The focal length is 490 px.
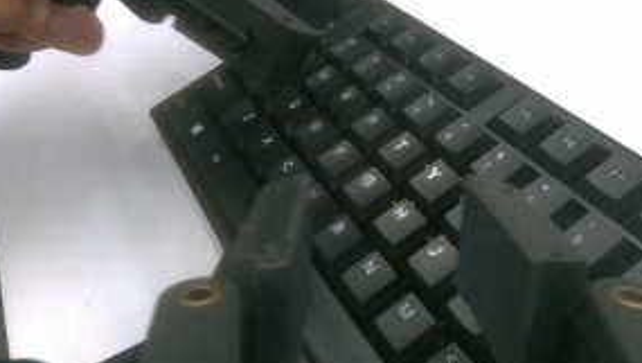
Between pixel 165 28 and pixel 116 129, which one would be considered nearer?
pixel 116 129

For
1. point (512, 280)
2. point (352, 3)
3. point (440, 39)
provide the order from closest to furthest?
1. point (512, 280)
2. point (440, 39)
3. point (352, 3)

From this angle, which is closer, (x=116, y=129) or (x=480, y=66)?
(x=480, y=66)

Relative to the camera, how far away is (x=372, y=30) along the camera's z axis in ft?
0.739

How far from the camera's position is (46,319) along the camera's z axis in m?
0.205

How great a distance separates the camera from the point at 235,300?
0.225ft

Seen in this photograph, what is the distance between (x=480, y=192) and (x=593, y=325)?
3.2 centimetres

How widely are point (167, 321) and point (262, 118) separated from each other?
15.6 centimetres

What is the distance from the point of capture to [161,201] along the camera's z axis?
227 millimetres

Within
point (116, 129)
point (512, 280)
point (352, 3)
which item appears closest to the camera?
point (512, 280)

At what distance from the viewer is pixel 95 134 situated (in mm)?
272

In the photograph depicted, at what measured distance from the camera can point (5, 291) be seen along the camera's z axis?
0.724 feet

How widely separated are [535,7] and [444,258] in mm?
159

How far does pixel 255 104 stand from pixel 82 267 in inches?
4.08

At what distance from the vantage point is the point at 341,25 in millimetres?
242

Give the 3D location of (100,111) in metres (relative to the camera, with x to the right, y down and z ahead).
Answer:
(-0.125, -0.040, 0.283)

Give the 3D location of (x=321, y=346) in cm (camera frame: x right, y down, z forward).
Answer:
(0.0, 4.9, 14.7)

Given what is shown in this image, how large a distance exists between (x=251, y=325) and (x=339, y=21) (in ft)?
0.659

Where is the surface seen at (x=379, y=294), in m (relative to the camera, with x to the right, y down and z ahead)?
(0.018, 0.034, 0.149)

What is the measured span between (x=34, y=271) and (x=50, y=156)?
74mm

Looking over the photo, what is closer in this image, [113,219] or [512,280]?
[512,280]

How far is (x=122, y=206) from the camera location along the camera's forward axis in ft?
0.761

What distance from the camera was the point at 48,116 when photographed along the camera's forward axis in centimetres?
29.4
